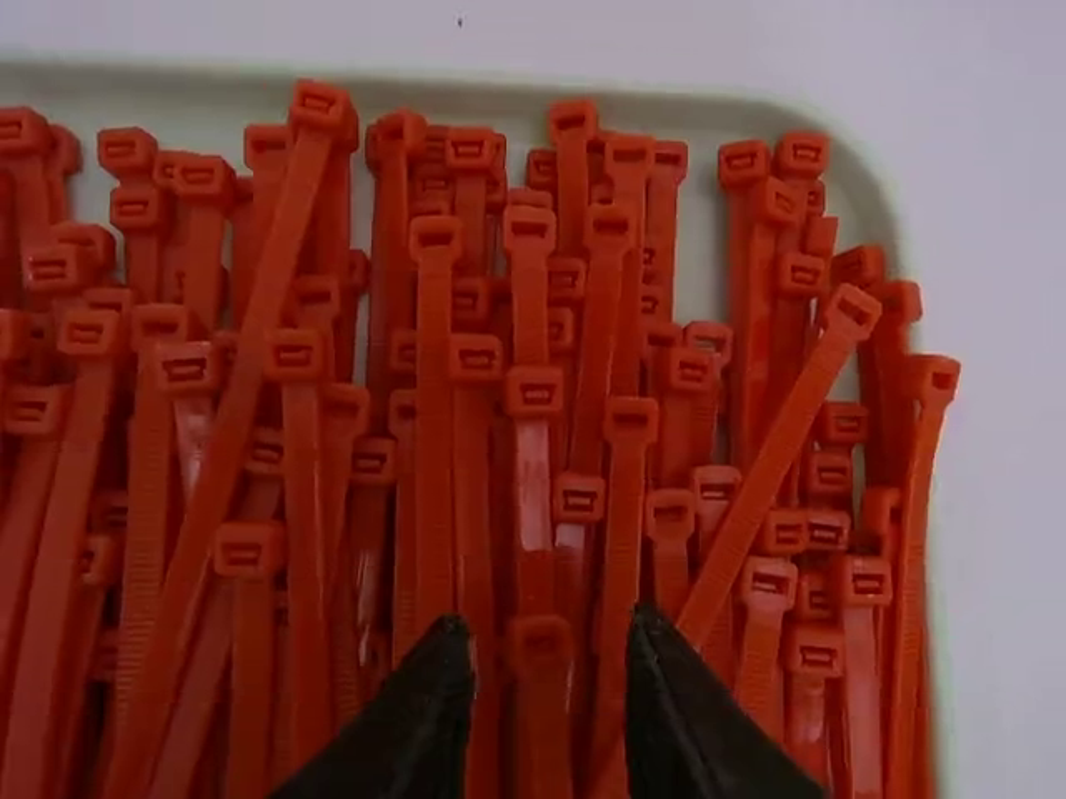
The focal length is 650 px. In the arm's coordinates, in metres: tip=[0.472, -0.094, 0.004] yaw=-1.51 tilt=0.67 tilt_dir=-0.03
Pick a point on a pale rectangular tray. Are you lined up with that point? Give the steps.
Pale rectangular tray: at (733, 122)
Where the gripper would land if lowered vertically: (546, 634)
Offset right in the picture ~ 0.039 m
Offset up in the picture ~ 0.098 m
Picture right, in the arm's axes = (cos(yaw), sin(yaw)) = (cos(-1.51), sin(-1.51)) = (0.061, -0.998)
Picture up, in the arm's axes = (-sin(yaw), cos(yaw)) = (0.998, 0.061)
Move = offset right * picture right + offset up * picture up = 0.039 * (0.061, -0.998) + 0.098 * (0.998, 0.061) = (0.100, -0.033) m
New position = tip + move = (0.472, -0.094) + (0.100, -0.033) = (0.572, -0.127) m
Distance to move = sqrt(0.100**2 + (-0.033)**2) = 0.105 m
Lined up (within 0.02 m)? 0.105 >= 0.02, so no
